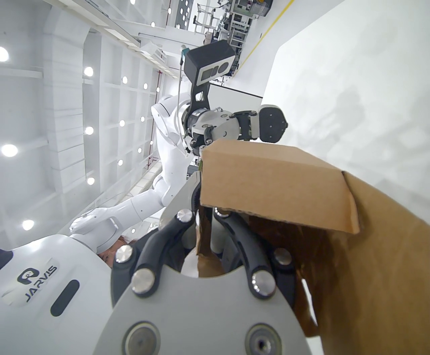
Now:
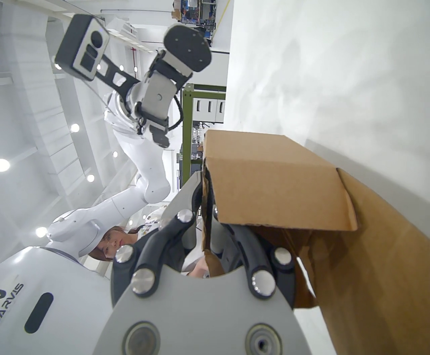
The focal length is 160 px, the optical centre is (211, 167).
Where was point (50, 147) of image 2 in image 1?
[61, 143]
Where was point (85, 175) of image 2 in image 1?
[86, 177]
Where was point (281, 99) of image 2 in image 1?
[310, 150]
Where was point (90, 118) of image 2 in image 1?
[105, 125]
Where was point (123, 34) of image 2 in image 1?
[153, 58]
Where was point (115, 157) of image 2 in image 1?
[119, 165]
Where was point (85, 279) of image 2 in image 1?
[107, 274]
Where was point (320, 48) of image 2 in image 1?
[345, 125]
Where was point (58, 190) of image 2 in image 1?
[56, 186]
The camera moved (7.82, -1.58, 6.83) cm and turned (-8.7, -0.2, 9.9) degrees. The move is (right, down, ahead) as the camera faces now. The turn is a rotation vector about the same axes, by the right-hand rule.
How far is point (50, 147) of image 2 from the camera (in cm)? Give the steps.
In image 1: (61, 143)
Lens distortion: too large to triangulate
Estimated depth ≈ 343.7 cm
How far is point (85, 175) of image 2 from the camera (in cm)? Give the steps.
In image 1: (86, 177)
Lens distortion: too large to triangulate
Estimated depth ≈ 443.0 cm
